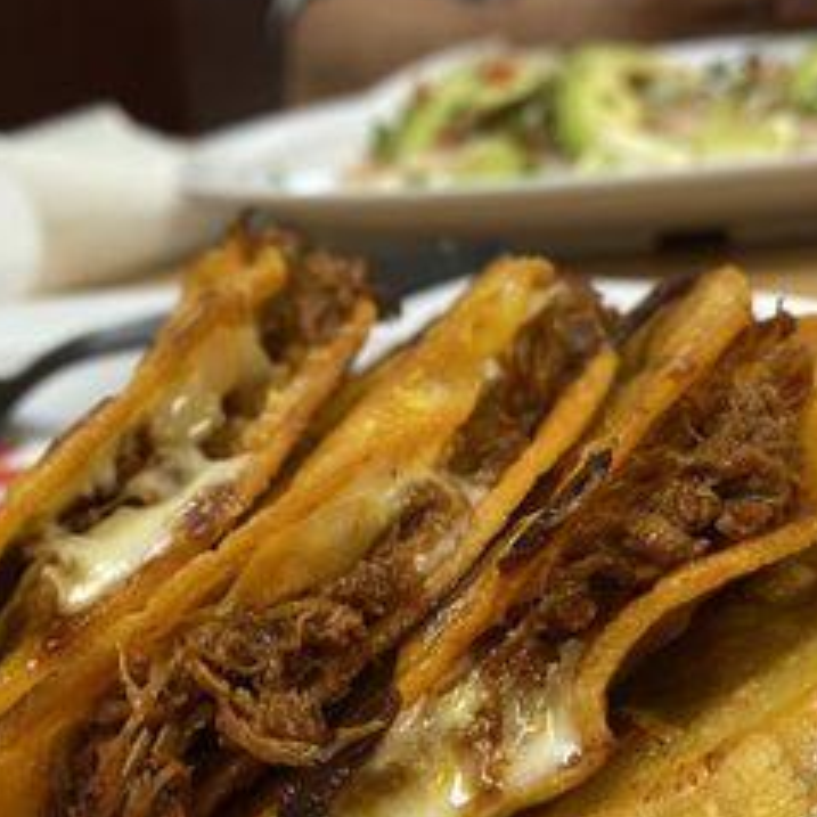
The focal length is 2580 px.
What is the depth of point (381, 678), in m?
0.303
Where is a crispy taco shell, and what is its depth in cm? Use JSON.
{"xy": [531, 658], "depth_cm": 29.8}
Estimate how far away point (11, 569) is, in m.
0.338
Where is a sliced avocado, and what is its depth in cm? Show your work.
Pixel: (596, 97)
Endpoints: (569, 158), (623, 49)
Apparent span = sqrt((623 - 569)^2 + (158 - 49)^2) = 122 px
Actual span ≈ 3.5 cm
Depth = focal length * actual span / apparent span = 2580 * 3.5 / 122 = 74.0 cm
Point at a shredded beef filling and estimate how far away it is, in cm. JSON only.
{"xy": [217, 729], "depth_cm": 29.9}
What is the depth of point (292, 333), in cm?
39.2
